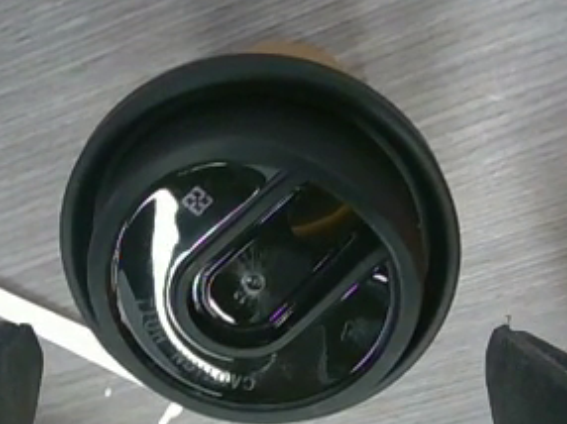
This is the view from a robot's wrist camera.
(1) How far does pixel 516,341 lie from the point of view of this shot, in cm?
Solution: It's 13.4 centimetres away.
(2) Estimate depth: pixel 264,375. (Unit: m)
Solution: Roughly 0.171 metres from the viewpoint.
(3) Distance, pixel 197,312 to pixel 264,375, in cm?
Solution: Around 2.1 centimetres, point to point.
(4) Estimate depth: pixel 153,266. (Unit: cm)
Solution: It's 16.1 centimetres away.
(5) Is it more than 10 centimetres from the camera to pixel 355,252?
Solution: Yes.
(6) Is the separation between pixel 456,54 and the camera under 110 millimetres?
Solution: No.
